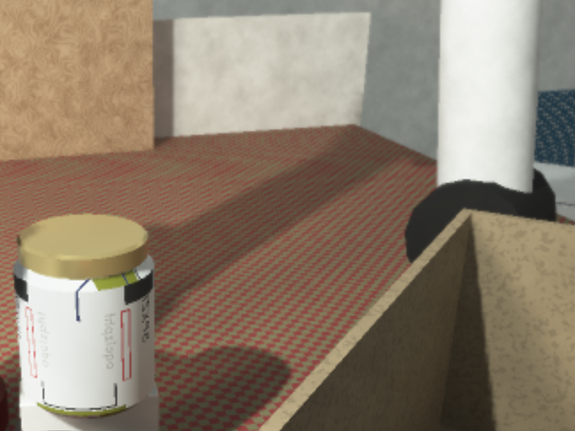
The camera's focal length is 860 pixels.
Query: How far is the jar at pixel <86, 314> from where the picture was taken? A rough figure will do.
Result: 48 cm
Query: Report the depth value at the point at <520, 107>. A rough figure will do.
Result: 74 cm
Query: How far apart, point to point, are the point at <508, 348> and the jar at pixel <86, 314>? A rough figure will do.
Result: 31 cm
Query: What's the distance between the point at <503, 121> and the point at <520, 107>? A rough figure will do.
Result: 2 cm
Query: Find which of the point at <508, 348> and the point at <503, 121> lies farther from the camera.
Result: the point at <503, 121>
